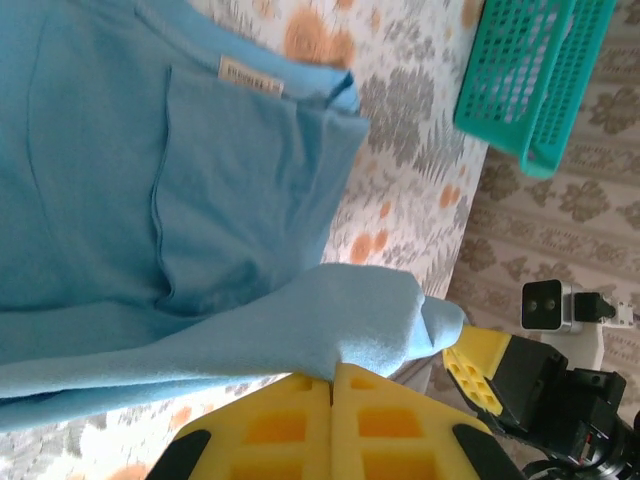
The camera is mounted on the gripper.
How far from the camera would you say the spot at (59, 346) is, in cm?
The spot at (59, 346) sits about 19.1 centimeters away.
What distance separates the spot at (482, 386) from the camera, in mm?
Its depth is about 261 millimeters.
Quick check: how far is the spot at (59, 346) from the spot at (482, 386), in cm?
Roughly 25.2 centimeters in a straight line.
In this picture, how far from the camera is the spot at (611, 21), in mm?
Close to 577 millimeters.
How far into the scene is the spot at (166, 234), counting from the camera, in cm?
Approximately 23.5 centimeters.
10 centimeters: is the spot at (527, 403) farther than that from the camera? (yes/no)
Yes.
